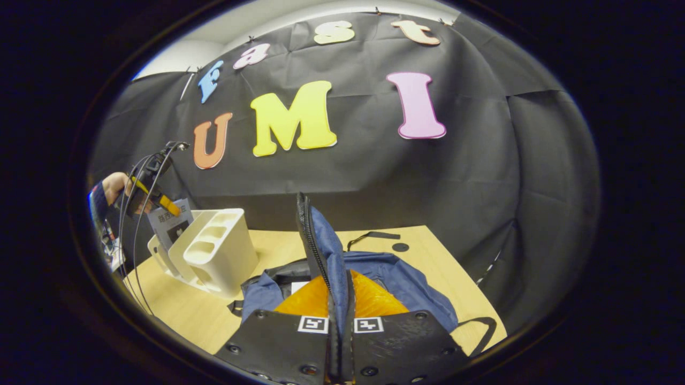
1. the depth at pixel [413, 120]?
Roughly 18.4 inches from the viewpoint.
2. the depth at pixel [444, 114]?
Roughly 17.2 inches from the viewpoint.
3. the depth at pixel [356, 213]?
Roughly 25.2 inches from the viewpoint.
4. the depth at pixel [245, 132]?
Roughly 24.4 inches from the viewpoint.
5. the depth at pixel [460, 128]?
Roughly 17.5 inches from the viewpoint.
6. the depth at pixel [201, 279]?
Roughly 11.1 inches from the viewpoint.
